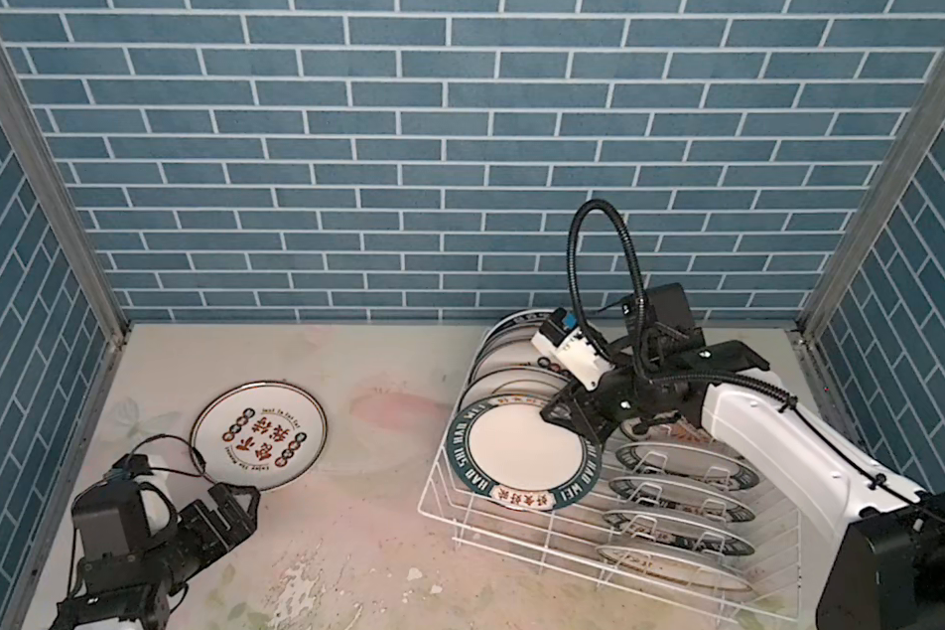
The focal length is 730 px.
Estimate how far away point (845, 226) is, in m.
1.131
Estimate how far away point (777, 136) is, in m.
1.009
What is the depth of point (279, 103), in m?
0.965
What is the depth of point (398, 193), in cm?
107.0
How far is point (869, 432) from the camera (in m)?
1.131
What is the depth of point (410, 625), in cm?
90.9
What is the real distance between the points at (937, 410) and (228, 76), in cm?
102.6
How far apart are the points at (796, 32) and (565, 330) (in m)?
0.492
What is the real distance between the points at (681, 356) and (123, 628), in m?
0.532
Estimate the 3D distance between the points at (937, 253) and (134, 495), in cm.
103.3
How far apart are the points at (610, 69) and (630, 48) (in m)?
0.034
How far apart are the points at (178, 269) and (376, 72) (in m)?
0.475
